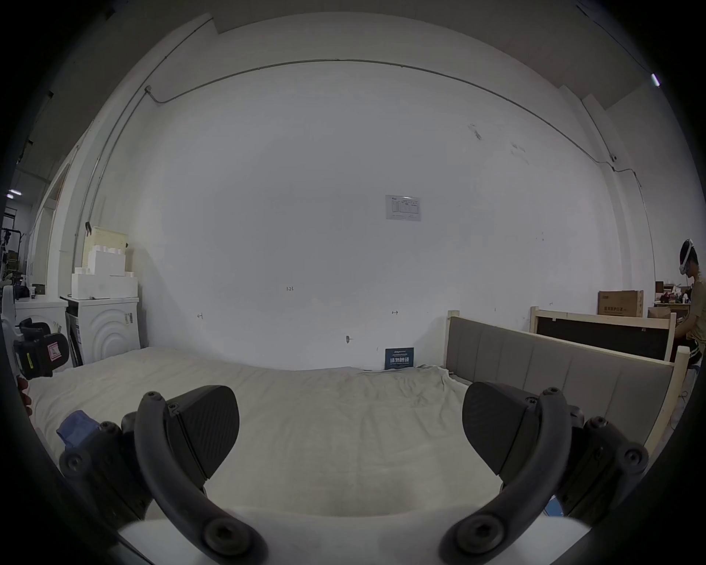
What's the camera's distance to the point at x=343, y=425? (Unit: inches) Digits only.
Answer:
23.1
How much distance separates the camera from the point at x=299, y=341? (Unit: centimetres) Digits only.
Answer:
115.9
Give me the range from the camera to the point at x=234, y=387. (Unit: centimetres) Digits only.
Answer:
76.5
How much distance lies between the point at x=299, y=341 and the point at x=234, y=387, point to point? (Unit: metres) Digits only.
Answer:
0.470
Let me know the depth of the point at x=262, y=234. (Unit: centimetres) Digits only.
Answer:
117.3
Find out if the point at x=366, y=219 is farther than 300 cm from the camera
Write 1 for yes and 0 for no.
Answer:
0
